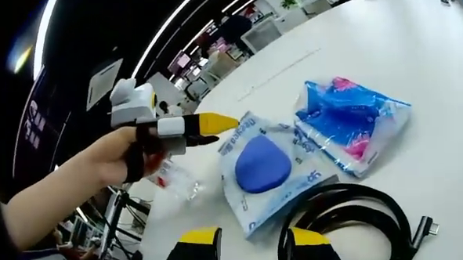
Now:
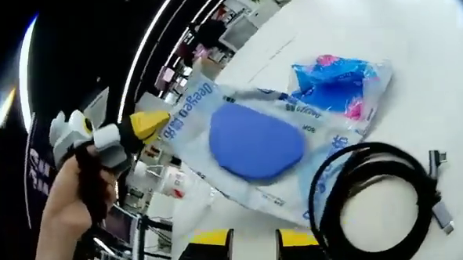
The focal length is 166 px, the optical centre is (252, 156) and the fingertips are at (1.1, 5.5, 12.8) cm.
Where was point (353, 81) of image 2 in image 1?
[366, 115]
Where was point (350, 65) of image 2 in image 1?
[367, 97]
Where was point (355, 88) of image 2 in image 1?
[365, 123]
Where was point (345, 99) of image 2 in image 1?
[351, 132]
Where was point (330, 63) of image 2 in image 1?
[346, 87]
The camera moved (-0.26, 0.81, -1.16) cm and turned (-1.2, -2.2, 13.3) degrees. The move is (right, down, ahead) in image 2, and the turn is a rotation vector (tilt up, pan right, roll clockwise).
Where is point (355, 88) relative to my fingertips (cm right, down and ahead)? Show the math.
Same point in image 1: (365, 123)
Lens distortion: too large to triangulate
Estimated depth ≈ 14.6 cm
Right of the camera ≈ 11.4 cm
Down from the camera ≈ -7.6 cm
From the fingertips = (right, down, depth) - fingertips = (11.4, -7.6, 14.6) - (1.1, 5.5, 12.8) = (10.3, -13.1, 1.8) cm
Between the fingers? no
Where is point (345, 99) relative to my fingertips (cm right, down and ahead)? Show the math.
Same point in image 1: (351, 132)
Lens distortion: too large to triangulate
Estimated depth ≈ 15.6 cm
Right of the camera ≈ 10.5 cm
Down from the camera ≈ -6.3 cm
From the fingertips = (right, down, depth) - fingertips = (10.5, -6.3, 15.6) - (1.1, 5.5, 12.8) = (9.4, -11.8, 2.8) cm
Between the fingers? no
